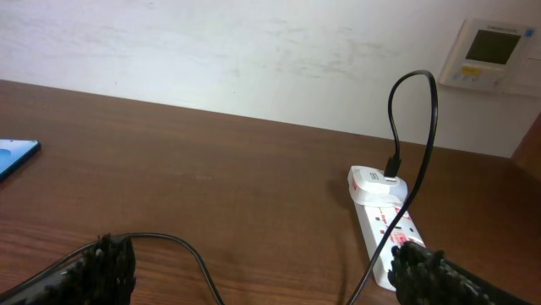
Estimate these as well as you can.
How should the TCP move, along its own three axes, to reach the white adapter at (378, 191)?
Right 13.9 centimeters, down 12.0 centimeters, forward 22.5 centimeters.
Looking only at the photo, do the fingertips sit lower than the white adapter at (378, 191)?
Yes.
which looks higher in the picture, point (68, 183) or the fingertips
Point (68, 183).
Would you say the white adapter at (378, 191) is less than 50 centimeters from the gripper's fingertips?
Yes.
